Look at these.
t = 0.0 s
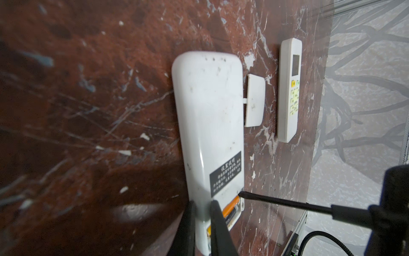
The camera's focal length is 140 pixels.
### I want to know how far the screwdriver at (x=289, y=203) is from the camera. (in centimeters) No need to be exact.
Approximately 11 centimeters.

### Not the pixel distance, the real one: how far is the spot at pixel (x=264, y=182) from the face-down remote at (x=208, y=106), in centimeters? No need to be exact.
Approximately 18 centimeters.

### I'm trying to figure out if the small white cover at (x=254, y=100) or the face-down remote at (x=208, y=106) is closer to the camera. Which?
The face-down remote.

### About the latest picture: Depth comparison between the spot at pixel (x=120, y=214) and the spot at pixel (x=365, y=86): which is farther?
The spot at pixel (x=365, y=86).

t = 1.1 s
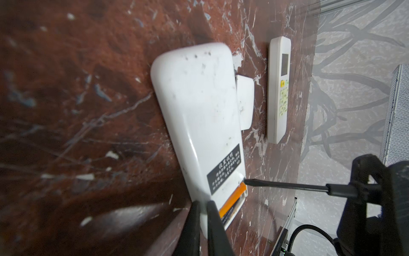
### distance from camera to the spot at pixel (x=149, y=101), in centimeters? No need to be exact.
Approximately 7 centimeters.

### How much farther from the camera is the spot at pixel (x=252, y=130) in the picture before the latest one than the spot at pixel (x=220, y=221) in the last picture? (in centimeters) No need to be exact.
9 centimeters.

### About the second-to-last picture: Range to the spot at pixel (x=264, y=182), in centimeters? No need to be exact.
Approximately 21 centimeters.

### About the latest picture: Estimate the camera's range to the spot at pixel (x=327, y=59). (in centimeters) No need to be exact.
Approximately 56 centimeters.

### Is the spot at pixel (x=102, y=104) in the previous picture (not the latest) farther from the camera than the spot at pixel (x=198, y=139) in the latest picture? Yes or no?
No.

